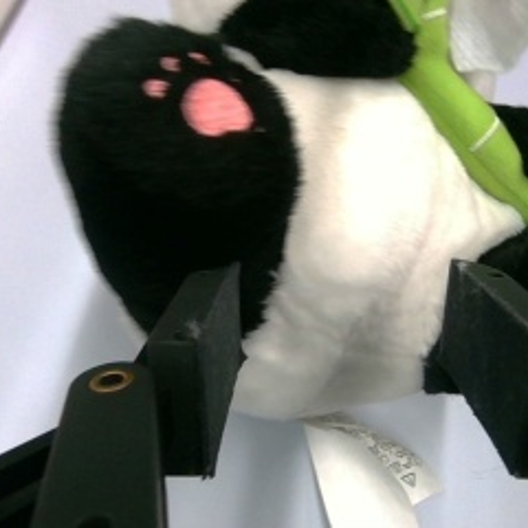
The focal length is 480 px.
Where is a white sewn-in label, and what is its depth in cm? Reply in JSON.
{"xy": [375, 463], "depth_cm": 19.9}
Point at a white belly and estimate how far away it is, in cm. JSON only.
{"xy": [353, 221], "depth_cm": 11.4}
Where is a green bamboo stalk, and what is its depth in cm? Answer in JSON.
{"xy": [474, 122], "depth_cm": 13.2}
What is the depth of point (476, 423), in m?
0.209
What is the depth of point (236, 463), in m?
0.196
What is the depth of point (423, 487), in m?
0.198
